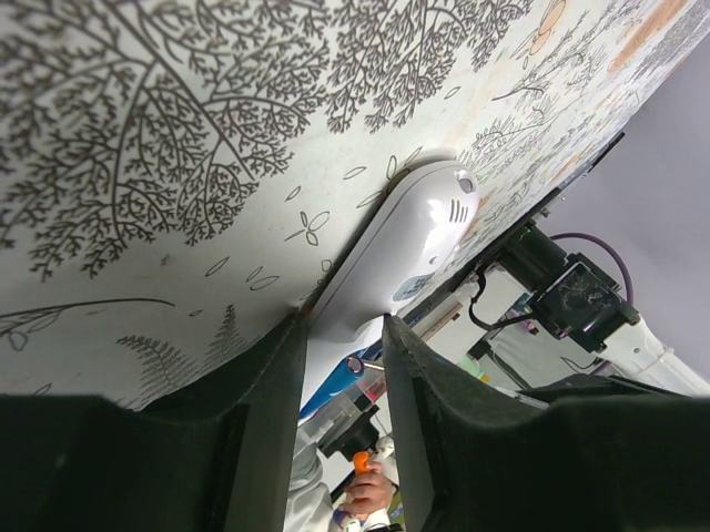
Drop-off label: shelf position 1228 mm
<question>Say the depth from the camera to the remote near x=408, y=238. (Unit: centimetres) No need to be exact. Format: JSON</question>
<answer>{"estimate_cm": 13}</answer>
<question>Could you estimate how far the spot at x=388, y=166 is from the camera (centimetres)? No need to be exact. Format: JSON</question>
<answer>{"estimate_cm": 11}</answer>
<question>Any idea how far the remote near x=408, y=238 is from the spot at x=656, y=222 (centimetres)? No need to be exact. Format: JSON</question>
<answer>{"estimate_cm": 71}</answer>
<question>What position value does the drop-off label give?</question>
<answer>1228 mm</answer>
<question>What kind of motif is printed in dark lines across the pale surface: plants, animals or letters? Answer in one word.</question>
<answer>Plants</answer>
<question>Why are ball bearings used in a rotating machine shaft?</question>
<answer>They reduce friction so the shaft can turn smoothly while being supported.</answer>
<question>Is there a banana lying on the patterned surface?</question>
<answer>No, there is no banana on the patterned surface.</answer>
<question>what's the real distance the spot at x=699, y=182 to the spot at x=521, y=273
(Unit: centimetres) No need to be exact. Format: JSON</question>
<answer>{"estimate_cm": 32}</answer>
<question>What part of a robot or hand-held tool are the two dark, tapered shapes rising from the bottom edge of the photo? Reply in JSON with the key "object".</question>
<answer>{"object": "gripper fingers"}</answer>
